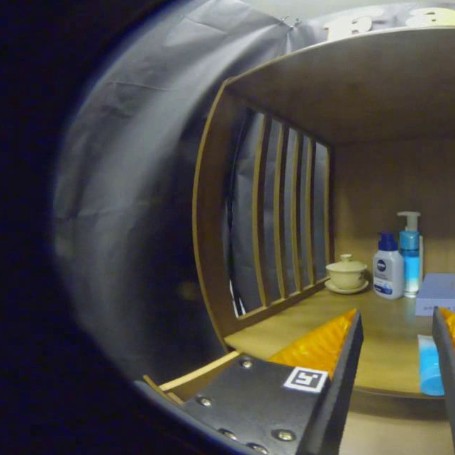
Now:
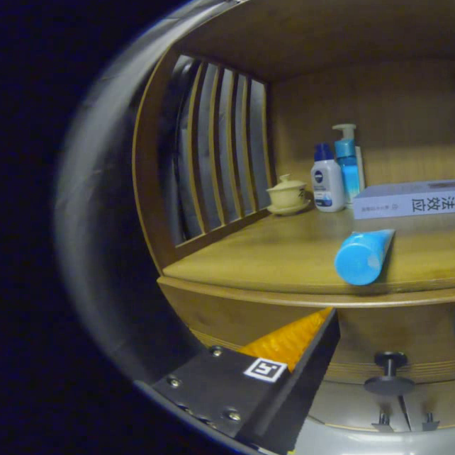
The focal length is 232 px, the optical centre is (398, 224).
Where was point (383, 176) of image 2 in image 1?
[441, 265]
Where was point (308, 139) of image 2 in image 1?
[370, 217]
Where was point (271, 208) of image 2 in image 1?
[330, 285]
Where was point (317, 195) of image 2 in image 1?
[377, 281]
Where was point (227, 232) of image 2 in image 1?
[286, 305]
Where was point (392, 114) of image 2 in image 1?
out of view
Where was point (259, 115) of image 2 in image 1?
[321, 183]
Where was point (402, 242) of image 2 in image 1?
out of view
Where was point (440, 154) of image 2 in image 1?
out of view
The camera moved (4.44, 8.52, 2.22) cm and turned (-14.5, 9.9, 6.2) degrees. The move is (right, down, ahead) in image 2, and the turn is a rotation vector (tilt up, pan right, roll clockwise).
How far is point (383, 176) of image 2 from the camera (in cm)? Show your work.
Match in image 1: (441, 265)
Lens distortion: too large to triangulate
Depth ≈ 49.7 cm
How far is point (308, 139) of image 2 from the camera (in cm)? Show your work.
Match in image 1: (370, 217)
Lens distortion: too large to triangulate
Depth ≈ 46.9 cm
